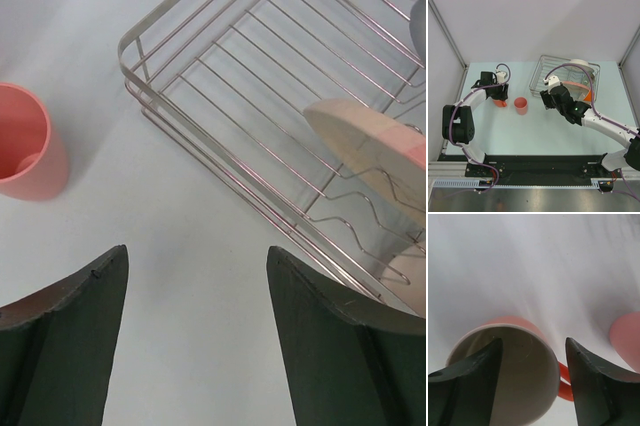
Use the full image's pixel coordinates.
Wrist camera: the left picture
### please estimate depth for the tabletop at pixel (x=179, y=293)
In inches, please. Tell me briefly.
That's 13.1 inches.

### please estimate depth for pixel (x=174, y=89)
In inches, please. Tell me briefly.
That's 15.1 inches.

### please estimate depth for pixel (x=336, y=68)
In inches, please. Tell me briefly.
That's 16.4 inches.

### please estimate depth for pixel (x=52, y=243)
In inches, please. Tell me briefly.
That's 12.9 inches.

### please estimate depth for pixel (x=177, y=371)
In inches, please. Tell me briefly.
That's 12.5 inches.

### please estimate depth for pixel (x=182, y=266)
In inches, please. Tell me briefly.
That's 13.4 inches.

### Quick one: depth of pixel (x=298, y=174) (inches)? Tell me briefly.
Looks like 14.8 inches.

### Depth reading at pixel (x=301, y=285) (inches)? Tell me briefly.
4.0 inches.

